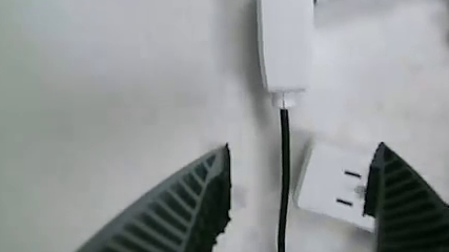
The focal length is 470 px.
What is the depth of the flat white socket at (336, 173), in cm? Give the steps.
Real size ~ 2.9 cm
Edges: (333, 217), (338, 145)
Apparent size = sqrt((338 - 333)**2 + (217 - 145)**2) = 72 px
Distance = focal length * real size / apparent size = 470 * 2.9 / 72 = 18.9 cm
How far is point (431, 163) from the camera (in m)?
0.200
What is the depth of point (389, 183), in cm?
10.7
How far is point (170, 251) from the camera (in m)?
0.090
